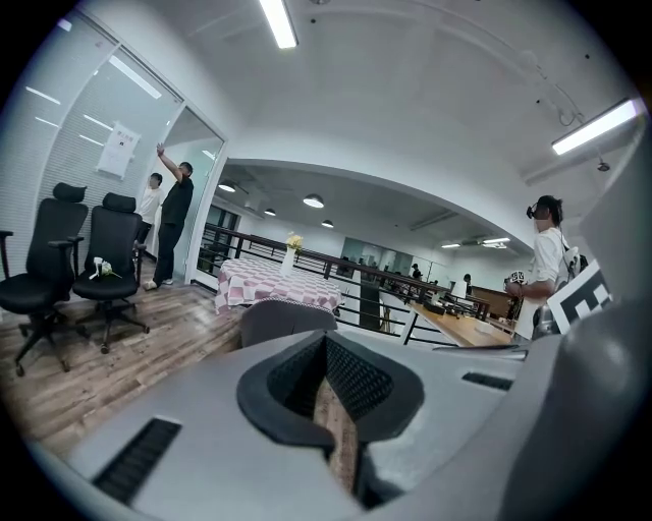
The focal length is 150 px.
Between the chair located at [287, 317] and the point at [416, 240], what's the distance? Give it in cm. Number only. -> 682
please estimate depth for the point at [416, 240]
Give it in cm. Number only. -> 596
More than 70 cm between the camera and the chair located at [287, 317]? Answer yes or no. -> No
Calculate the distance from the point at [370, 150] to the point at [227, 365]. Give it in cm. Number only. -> 239
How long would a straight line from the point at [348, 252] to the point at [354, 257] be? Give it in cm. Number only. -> 30
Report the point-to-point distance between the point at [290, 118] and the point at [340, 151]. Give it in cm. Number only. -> 106
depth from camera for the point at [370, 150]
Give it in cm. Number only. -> 178
